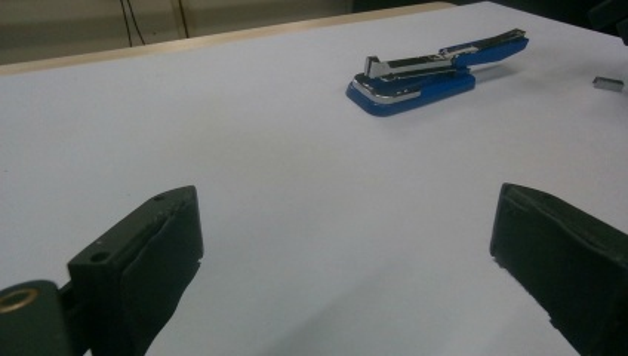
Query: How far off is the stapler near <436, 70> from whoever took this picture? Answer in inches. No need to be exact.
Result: 12
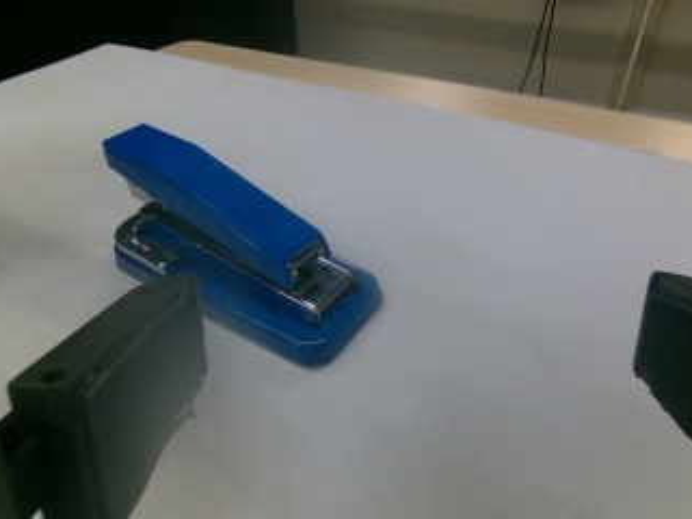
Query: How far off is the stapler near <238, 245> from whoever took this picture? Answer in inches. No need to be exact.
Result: 7
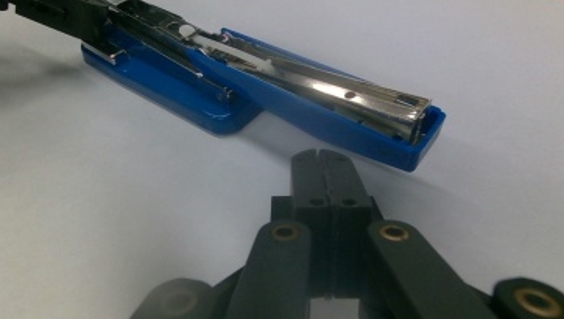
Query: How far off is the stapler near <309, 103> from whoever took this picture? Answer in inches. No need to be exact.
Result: 5
